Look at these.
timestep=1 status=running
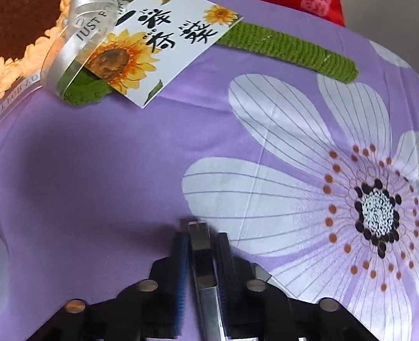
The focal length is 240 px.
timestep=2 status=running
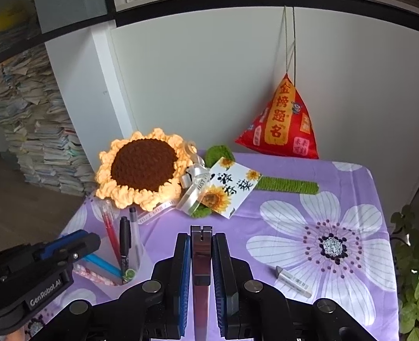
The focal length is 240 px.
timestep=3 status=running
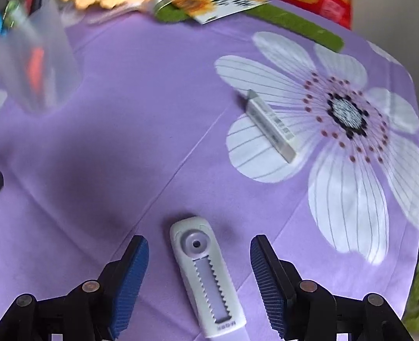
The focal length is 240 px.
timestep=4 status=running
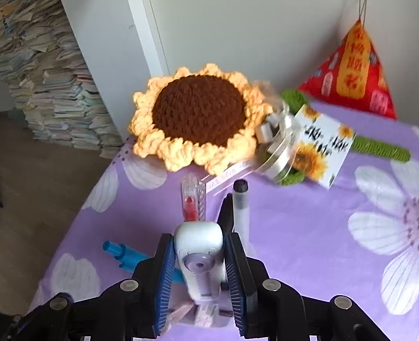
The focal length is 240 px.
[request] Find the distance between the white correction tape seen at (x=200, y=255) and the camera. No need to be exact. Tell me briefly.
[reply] 11 centimeters or so.
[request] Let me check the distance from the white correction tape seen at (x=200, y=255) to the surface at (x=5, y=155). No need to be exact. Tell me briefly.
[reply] About 200 centimeters, straight-line.
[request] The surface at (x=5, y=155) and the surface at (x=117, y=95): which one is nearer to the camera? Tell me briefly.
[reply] That would be the surface at (x=117, y=95).
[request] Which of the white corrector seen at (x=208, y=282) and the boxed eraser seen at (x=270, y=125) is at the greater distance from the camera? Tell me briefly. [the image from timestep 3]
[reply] It's the boxed eraser.
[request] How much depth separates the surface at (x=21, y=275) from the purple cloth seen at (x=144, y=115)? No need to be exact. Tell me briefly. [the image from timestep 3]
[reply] Around 7 centimeters deeper.
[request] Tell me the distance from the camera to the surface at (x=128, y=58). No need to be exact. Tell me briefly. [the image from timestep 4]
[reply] 59 centimeters, roughly.
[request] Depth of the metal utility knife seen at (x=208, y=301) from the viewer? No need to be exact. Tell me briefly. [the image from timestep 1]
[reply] Estimated at 11 centimeters.
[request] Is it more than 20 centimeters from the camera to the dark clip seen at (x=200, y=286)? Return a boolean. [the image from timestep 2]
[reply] False
